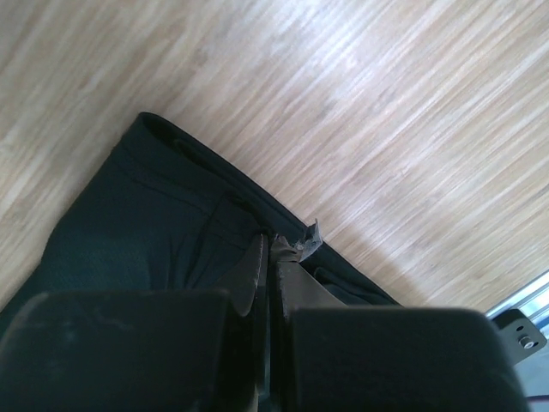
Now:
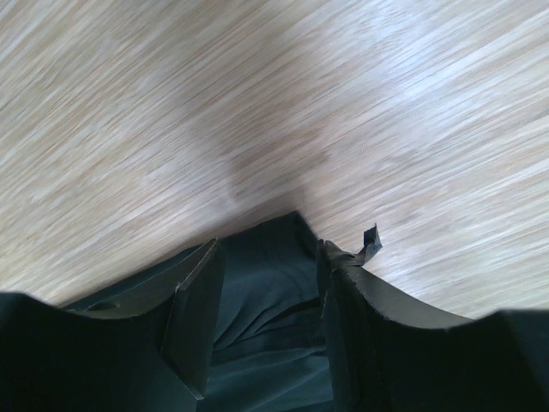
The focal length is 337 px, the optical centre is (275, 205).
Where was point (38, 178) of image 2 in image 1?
out of view
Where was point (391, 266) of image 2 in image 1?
[328, 178]
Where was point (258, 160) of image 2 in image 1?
[127, 83]
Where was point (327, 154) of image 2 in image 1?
[203, 54]
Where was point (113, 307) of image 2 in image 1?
on the gripper
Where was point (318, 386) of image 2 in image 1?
hidden
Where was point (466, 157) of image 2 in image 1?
[358, 14]
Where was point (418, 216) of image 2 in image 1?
[334, 105]
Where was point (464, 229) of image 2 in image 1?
[390, 107]
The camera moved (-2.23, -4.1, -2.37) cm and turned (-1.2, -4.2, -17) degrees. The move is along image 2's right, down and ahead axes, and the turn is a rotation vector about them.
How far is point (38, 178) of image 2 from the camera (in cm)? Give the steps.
In image 1: out of view, so can't triangulate
Depth by eye ≈ 15.7 cm
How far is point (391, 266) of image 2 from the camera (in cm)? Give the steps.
In image 1: (328, 178)
Lens distortion: small
Without the rotation = (328, 178) rotated by (1.2, 4.2, 17) degrees = (360, 191)
Shift in y = 191 - 266 = -75 px
Pixels from centre = 191 - 205 = -14 px
Depth = (focal length * move down - pixels from centre * move ahead) / shift = (337 * (-4.1) - (-14) * (-2.37)) / (-75) = (-1381.7 - 33.18) / (-75) = -1414.88 / (-75) = 18.9 cm
